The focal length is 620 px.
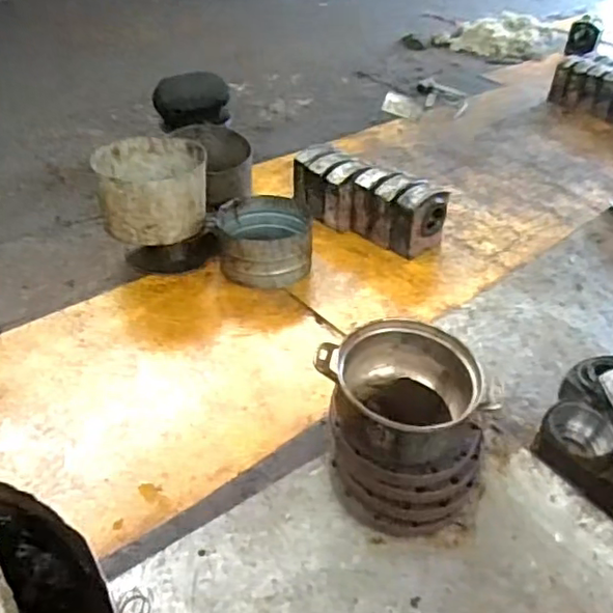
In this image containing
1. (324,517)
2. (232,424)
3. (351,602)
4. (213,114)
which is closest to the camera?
(351,602)

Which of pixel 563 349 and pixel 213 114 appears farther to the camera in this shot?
pixel 213 114

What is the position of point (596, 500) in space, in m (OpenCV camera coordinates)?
(0.554, 0.370, 1.169)

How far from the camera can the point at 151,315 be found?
1617 millimetres

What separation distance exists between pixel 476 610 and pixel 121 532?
62.7 cm

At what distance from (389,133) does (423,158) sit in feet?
1.50

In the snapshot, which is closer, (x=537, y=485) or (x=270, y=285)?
(x=537, y=485)

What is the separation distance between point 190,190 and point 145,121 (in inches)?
47.38

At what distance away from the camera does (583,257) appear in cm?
187.8

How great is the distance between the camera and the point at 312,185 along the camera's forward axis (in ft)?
6.46

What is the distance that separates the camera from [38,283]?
1.70m

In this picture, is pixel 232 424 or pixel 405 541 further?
pixel 232 424

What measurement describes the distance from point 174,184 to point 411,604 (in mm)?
1116

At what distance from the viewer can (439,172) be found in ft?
7.90

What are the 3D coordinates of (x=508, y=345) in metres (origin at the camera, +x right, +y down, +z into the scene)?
(0.511, 0.099, 1.552)

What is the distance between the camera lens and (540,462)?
118.3 centimetres

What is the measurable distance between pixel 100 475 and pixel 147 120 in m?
1.85

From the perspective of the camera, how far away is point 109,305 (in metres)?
1.65

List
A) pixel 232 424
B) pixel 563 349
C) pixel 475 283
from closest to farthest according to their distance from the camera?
pixel 232 424, pixel 563 349, pixel 475 283

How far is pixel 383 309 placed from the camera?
1.66 metres

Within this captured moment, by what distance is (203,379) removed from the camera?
1.44 meters

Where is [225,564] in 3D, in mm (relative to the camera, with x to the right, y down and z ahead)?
(-136, 434, 1037)

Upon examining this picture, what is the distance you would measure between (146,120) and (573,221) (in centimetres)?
177.0
